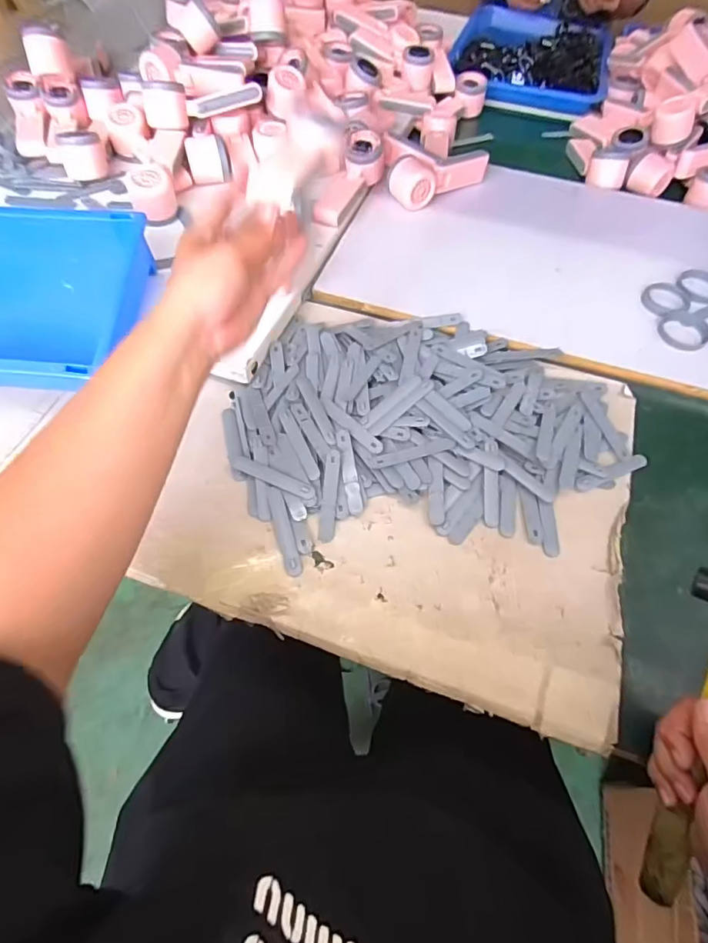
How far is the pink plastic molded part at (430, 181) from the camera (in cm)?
73.7
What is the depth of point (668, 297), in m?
0.639
